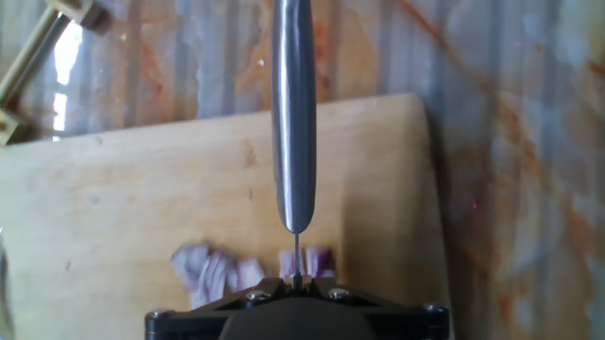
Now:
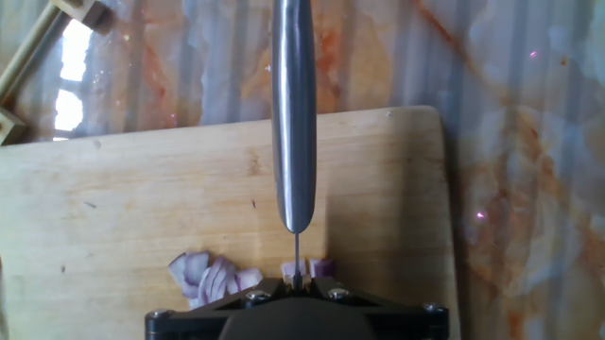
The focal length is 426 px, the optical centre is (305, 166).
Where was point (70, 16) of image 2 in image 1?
[69, 18]
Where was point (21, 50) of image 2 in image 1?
[21, 53]
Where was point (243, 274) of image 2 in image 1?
[242, 264]
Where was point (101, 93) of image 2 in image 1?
[101, 92]
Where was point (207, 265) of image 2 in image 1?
[207, 257]
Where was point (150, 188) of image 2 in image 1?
[150, 181]
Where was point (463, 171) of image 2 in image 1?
[449, 156]
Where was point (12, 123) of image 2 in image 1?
[16, 123]
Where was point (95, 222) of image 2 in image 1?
[97, 216]
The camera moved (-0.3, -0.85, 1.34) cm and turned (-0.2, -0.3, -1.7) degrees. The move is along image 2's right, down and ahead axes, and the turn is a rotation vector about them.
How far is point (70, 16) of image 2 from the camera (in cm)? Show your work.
In image 1: (69, 18)
Lens distortion: small
Corrected for the turn = (69, 18) rotated by (0.2, 0.3, 1.7) degrees = (76, 10)
Parallax in x = 76 - 70 = 6 px, too small to triangulate
Depth: about 33.5 cm
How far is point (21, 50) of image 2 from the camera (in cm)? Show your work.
In image 1: (21, 53)
Lens distortion: small
Corrected for the turn = (21, 53) rotated by (0.2, 0.3, 1.7) degrees = (27, 43)
Parallax in y = 43 - 50 = -7 px, too small to triangulate
Depth: about 33.2 cm
